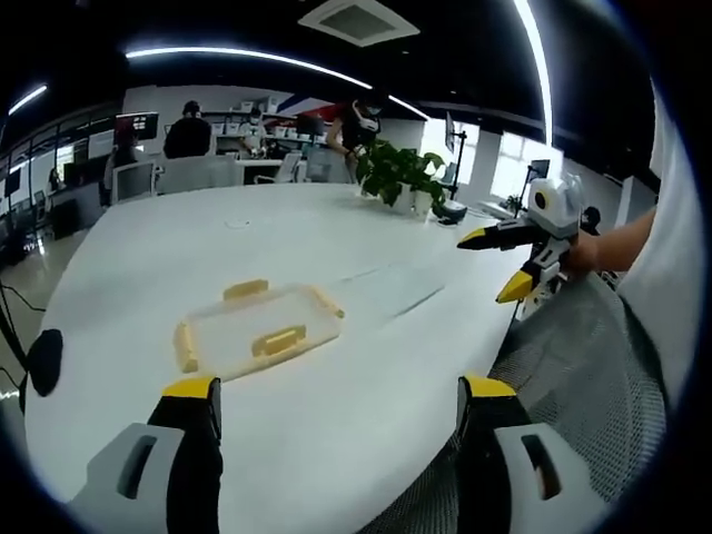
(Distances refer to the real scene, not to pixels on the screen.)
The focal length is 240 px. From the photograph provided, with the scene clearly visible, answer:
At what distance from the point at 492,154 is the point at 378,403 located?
18.565 ft

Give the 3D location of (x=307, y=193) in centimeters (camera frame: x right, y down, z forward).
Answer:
(-19.4, -35.5, 103.8)

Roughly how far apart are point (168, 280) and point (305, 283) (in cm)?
22.8

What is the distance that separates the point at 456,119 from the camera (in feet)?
14.138

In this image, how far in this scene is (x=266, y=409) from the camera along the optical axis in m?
0.168

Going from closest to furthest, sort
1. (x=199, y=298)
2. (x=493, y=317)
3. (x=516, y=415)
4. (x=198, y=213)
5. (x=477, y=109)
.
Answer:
(x=516, y=415) < (x=199, y=298) < (x=493, y=317) < (x=198, y=213) < (x=477, y=109)

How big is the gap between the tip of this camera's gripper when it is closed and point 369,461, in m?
0.103

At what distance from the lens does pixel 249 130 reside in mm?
3839

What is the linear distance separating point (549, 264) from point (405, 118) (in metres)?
6.493

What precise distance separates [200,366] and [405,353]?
0.224 metres

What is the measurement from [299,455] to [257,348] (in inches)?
4.25

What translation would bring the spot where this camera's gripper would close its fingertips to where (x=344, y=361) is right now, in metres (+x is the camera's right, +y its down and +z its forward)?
(-0.003, 0.045, 0.111)

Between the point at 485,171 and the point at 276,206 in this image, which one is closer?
the point at 276,206

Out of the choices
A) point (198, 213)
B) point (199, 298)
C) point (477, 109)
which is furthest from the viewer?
point (477, 109)

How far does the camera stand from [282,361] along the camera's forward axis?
0.219 metres

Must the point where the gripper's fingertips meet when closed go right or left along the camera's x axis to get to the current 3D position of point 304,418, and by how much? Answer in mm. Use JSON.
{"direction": "left", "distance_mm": 36}

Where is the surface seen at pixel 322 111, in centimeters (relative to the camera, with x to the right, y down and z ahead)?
(-61.1, -351.1, 436.8)

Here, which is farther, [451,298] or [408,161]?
[408,161]

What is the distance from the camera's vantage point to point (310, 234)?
1.804 feet

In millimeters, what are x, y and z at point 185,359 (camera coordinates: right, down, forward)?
(-169, 92, 186)

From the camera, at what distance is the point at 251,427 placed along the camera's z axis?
14.9 centimetres

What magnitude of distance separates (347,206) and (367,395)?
0.763 m

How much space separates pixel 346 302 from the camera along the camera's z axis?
33.1 centimetres

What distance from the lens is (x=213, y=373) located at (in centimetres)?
18.5

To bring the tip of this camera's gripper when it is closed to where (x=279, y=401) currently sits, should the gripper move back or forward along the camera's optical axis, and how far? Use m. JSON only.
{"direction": "forward", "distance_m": 0.055}

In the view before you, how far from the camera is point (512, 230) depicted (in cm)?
28.5

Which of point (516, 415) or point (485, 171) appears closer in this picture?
point (516, 415)
